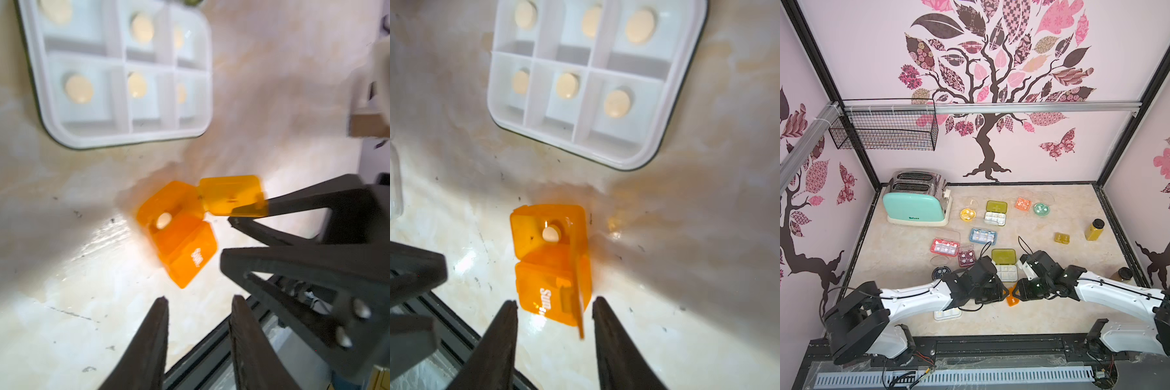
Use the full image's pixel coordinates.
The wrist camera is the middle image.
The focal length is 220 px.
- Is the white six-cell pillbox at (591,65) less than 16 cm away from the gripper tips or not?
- yes
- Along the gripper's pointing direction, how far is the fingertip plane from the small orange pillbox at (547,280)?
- 0.9 in
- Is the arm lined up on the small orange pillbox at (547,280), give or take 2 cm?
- yes
